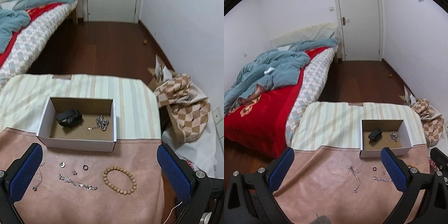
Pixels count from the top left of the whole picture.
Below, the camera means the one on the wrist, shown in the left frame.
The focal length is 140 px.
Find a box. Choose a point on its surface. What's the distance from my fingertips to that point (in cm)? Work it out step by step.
Where the fingertips would meet: pixel (100, 143), depth ≈ 12.9 cm
Box: pixel (77, 143), depth ≈ 30.1 cm
Forward = object depth − fingertip depth = 30.1 − 12.9 = 17.2 cm
Right of the fingertips ≈ -5.0 cm
Down from the fingertips ≈ 5.1 cm
Straight-line distance = √(forward² + right² + down²) = √(17.2² + (-5.0)² + 5.1²) = 18.6 cm
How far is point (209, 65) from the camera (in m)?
0.659
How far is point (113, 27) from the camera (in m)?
1.885
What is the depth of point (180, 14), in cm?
86.0
